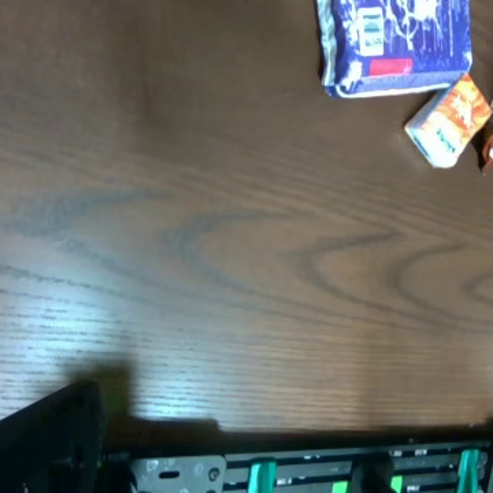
Operator: Depth reading at the packet @ (397,41)? Roughly is fine.
Robot: approximately 35 cm
Operator: Is it an upward or downward move in the gripper's image to point at the packet @ (397,41)?
Robot: up
